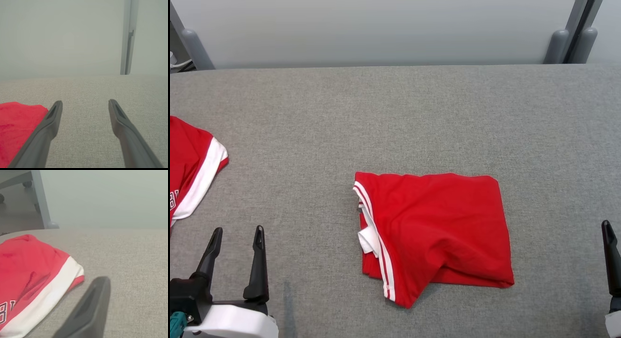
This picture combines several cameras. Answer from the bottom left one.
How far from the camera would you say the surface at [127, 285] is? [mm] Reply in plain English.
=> The surface at [127, 285] lies at roughly 324 mm from the camera.
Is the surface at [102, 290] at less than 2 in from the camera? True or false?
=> false
